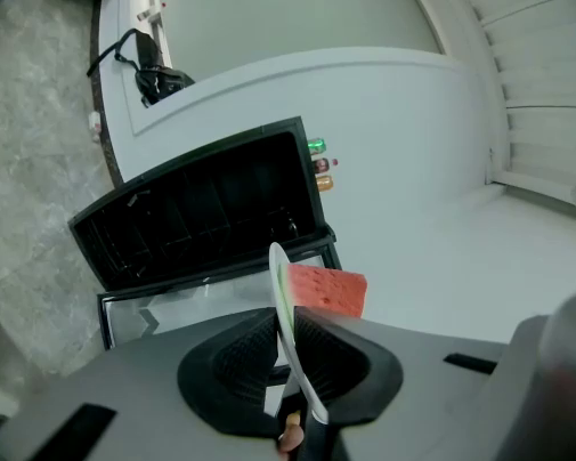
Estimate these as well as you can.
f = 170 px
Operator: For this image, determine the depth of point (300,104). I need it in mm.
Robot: 720
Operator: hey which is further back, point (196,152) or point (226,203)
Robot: point (226,203)
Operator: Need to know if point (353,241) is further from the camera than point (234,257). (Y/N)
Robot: Y
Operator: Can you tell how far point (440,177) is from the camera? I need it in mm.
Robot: 876
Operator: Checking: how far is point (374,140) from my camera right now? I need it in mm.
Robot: 776
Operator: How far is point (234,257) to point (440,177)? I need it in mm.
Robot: 1292
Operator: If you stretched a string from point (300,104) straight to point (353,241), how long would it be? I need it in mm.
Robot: 760
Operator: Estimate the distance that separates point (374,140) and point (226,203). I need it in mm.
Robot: 820
